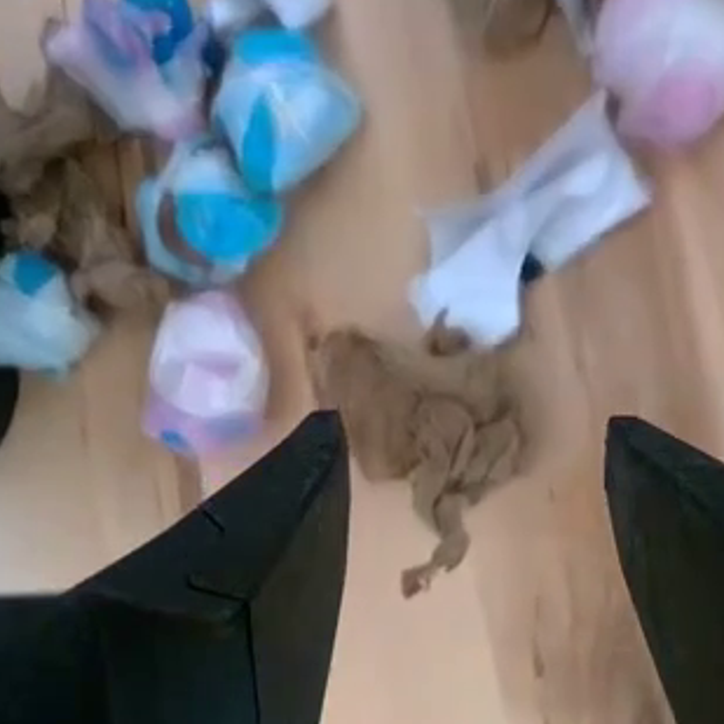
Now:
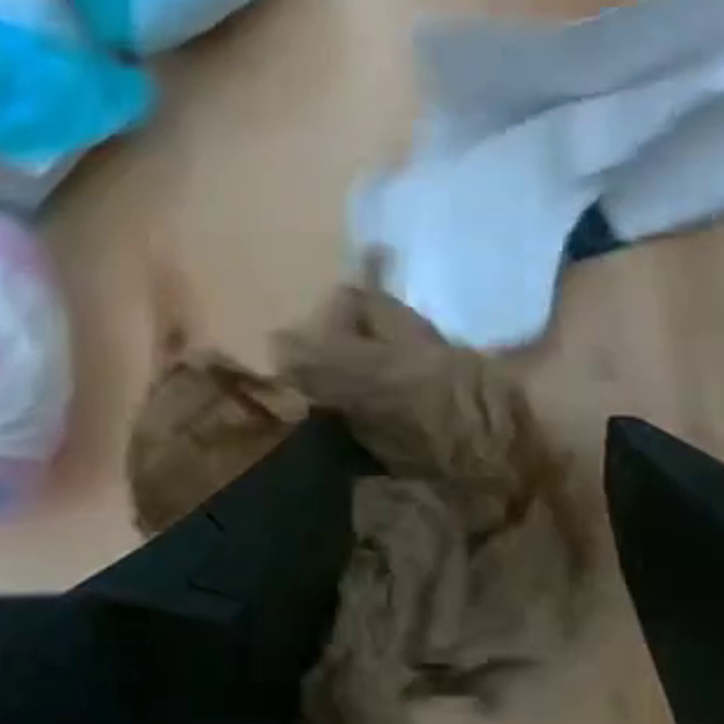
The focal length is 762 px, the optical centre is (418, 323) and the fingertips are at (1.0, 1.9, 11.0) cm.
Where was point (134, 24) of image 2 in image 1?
[273, 183]
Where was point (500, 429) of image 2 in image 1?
[491, 385]
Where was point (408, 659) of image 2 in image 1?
[444, 478]
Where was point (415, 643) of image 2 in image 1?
[448, 471]
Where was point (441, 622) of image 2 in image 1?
[459, 462]
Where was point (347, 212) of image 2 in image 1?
[410, 287]
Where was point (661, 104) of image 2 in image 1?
[547, 204]
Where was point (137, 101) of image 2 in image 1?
[279, 219]
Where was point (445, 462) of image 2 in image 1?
[467, 398]
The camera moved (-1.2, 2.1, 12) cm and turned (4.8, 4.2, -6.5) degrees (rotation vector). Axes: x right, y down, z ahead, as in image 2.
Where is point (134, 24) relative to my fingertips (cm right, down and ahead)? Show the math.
In image 1: (273, 183)
Lens distortion: small
With the camera's turn undone = (273, 183) rotated by (-4.8, -4.2, 6.5) degrees = (230, 228)
Shift in y = 228 − 24 = 204 px
Pixels from centre = 228 − 323 = -95 px
Depth = (focal length × move down − pixels from centre × move ahead) ÷ shift = (762 × 2.1 − (-95) × 12) ÷ 204 = (1600.2 − (-1140)) ÷ 204 = 2740.2 ÷ 204 = 13.4 cm
Right of the camera = (x − centre x) × depth ÷ focal length = (134 − 418) × 13.4 ÷ 762 = -5.0 cm
Down from the camera = (y − centre y) × depth ÷ focal length = (24 − 323) × 13.4 ÷ 762 = -5.3 cm
From the fingertips = (right, down, depth) − fingertips = (-5.0, -5.3, 13.4) − (1.0, 1.9, 11.0) = (-6.0, -7.2, 2.4) cm
Between the fingers? no
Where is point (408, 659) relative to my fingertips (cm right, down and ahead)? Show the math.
In image 1: (444, 478)
Lens distortion: small
With the camera's turn undone = (444, 478) rotated by (-4.8, -4.2, 6.5) degrees = (366, 545)
Shift in y = 545 − 659 = -114 px
Pixels from centre = 545 − 323 = 222 px
Depth = (focal length × move down − pixels from centre × move ahead) ÷ shift = (762 × 2.1 − 222 × 12) ÷ (-114) = (1600.2 − 2664) ÷ (-114) = -1063.8 ÷ (-114) = 9.3 cm
Right of the camera = (x − centre x) × depth ÷ focal length = (408 − 418) × 9.3 ÷ 762 = -0.1 cm
Down from the camera = (y − centre y) × depth ÷ focal length = (659 − 323) × 9.3 ÷ 762 = 4.1 cm
From the fingertips = (right, down, depth) − fingertips = (-0.1, 4.1, 9.3) − (1.0, 1.9, 11.0) = (-1.1, 2.2, -1.7) cm
Between the fingers? maybe
